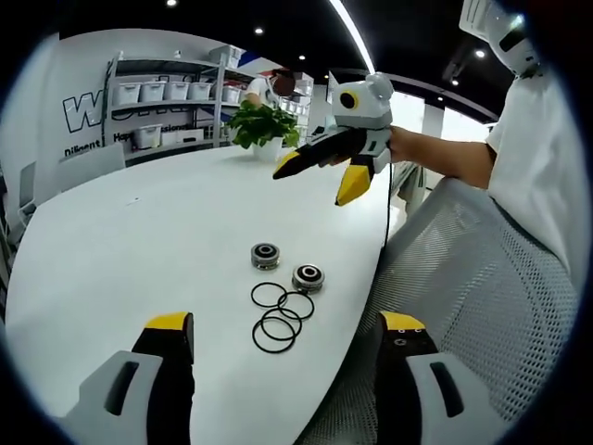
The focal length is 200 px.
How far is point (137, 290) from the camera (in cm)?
18.7
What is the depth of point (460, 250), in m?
0.162
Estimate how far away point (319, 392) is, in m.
0.128
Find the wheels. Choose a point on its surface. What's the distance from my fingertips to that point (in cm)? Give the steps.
Where the fingertips would meet: pixel (298, 317), depth ≈ 11.6 cm
Wheels: pixel (266, 255), depth ≈ 26.6 cm
Ahead = object depth − fingertip depth = 26.6 − 11.6 = 15.0 cm
Right of the fingertips ≈ -4.0 cm
Down from the fingertips ≈ -1.8 cm
Total distance = √(ahead² + right² + down²) = √(15.0² + (-4.0)² + (-1.8)²) = 15.6 cm
